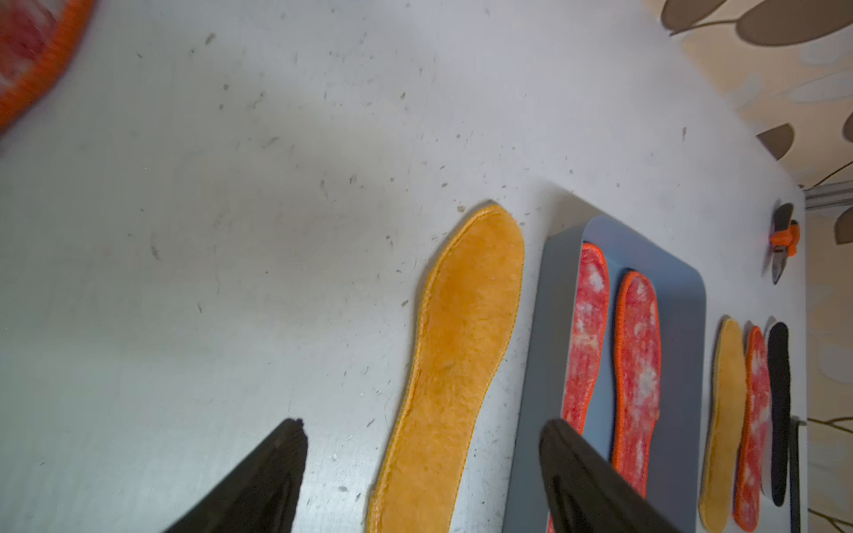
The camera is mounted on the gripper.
Determine where the mustard-yellow fleecy insole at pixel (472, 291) lies with respect to the gripper's fingertips, reporting x, y, z in mm with camera axes x right, y down, z forward. Answer: (33, -33, 113)
